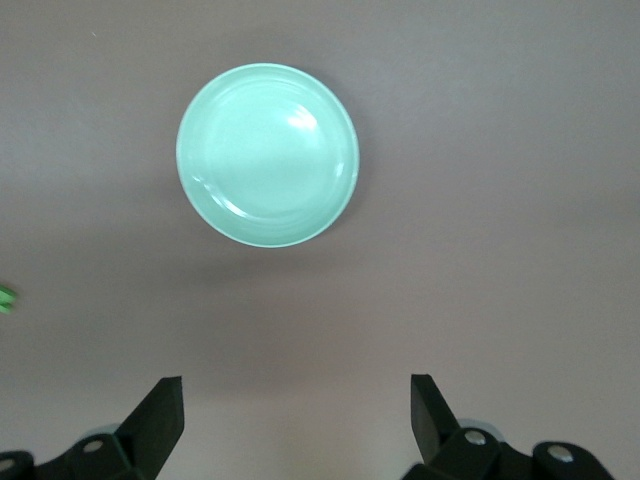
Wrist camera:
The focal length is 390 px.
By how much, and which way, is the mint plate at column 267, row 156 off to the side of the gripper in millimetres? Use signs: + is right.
-49

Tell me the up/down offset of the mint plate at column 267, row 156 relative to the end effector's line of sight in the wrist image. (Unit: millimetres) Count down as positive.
-124

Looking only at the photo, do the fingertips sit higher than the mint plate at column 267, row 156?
no

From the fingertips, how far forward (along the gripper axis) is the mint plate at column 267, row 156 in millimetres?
293

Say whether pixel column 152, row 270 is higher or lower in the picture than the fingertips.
higher

